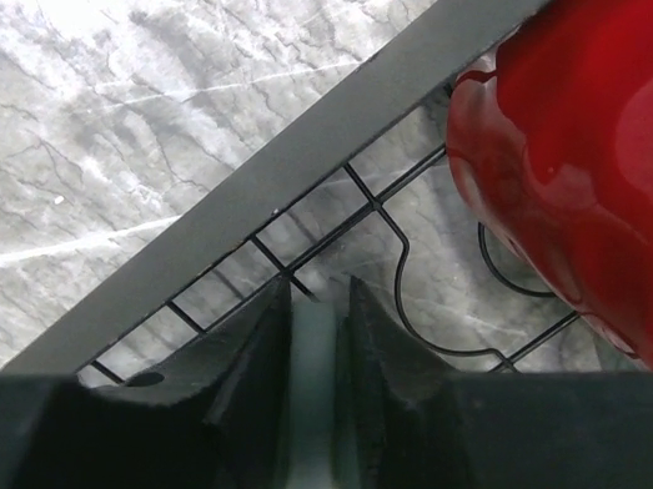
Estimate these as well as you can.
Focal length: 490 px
[request] Which lies at a shorter distance from the camera: the surface at (39, 341) or the surface at (343, 99)? Return JSON.
[reply] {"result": "surface at (343, 99)"}
[request] Which lies at a shorter distance from the camera: the surface at (614, 165) or the surface at (134, 121)? Return JSON.
[reply] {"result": "surface at (614, 165)"}
[request] Which lies at a shorter distance from the camera: the surface at (205, 166) or the surface at (621, 195)? Return JSON.
[reply] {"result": "surface at (621, 195)"}
[request] Could you work out the distance between the surface at (39, 341) and the surface at (5, 225)? I need it in mm. Return JSON.
[reply] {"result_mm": 44}
[request] From the viewpoint of this shot, is the surface at (5, 225) under 340 millimetres away? Return JSON.
[reply] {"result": true}
[request] Distance of the surface at (621, 195) relative to the surface at (614, 165)? I need it in mm. Return JSON.
[reply] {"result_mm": 5}
[request] Give the 3D distance separating the surface at (343, 99) and the surface at (205, 166). I need it in mm. Return JSON.
[reply] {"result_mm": 51}
